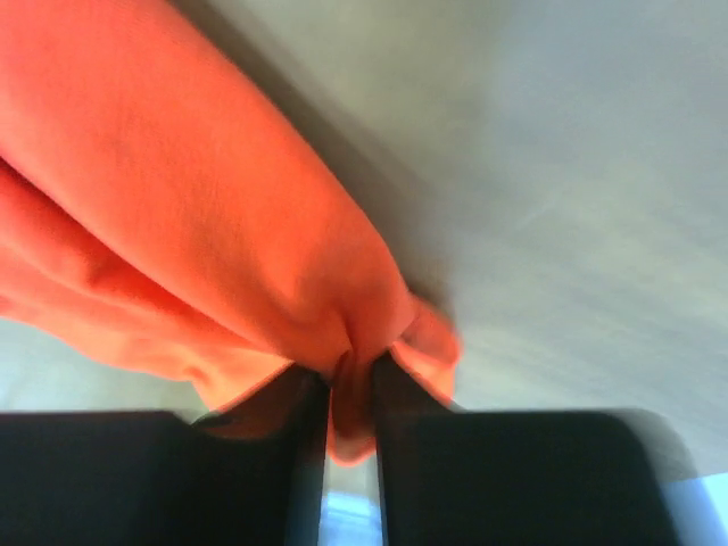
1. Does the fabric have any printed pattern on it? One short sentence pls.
No, the fabric looks plain, with just folds and creases in the part we can see.
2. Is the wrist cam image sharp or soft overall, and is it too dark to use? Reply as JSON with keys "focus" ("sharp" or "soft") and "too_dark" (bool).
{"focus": "soft", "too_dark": false}
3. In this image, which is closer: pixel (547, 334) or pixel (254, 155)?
pixel (254, 155)
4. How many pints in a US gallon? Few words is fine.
8 US pints
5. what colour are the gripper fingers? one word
Black
